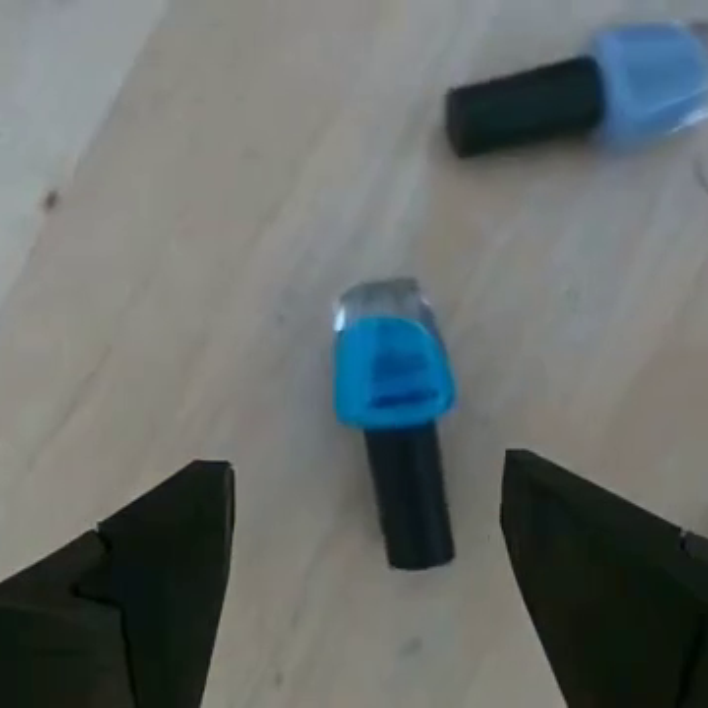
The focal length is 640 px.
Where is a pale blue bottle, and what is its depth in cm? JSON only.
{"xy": [596, 97], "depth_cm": 13.8}
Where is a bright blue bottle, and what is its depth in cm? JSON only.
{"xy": [394, 400], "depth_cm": 13.8}
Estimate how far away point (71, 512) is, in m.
0.16
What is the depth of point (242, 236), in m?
0.15
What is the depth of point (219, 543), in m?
0.09
